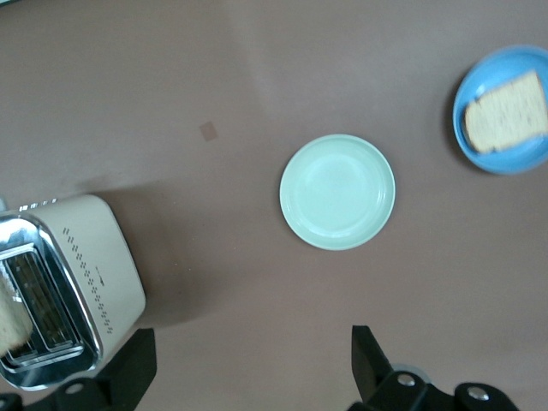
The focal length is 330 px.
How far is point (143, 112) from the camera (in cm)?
56.8
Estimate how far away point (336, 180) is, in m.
0.582
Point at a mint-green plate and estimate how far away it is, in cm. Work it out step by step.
Location: (337, 187)
Edges: (280, 192), (395, 192)
Span in pixels = 395 - 280 = 115 px
Actual span ~ 19.9 cm
Depth = focal length * actual span / span in pixels = 330 * 19.9 / 115 = 57.1 cm
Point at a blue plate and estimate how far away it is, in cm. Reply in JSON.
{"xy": [509, 63], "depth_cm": 54.4}
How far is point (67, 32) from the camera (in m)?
0.543
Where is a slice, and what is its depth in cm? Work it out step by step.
Location: (509, 116)
Edges: (496, 88), (516, 144)
Span in pixels = sqrt((516 - 496)**2 + (144 - 88)**2) = 59 px
Actual span ~ 9.9 cm
Depth = focal length * actual span / span in pixels = 330 * 9.9 / 59 = 55.4 cm
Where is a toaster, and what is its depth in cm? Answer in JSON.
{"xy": [67, 267], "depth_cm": 43.6}
